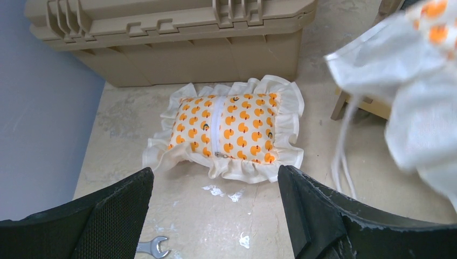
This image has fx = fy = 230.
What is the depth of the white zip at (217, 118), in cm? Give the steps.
Actual size ≈ 10.4 cm
Edges: (216, 156), (219, 96)
Size in the image = sqrt((219 - 216)^2 + (156 - 96)^2) = 60 px
Depth = focal length * actual size / size in the image = 230 * 10.4 / 60 = 39.9 cm
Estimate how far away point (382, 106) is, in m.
0.32
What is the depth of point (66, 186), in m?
0.45
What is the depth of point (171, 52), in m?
0.39
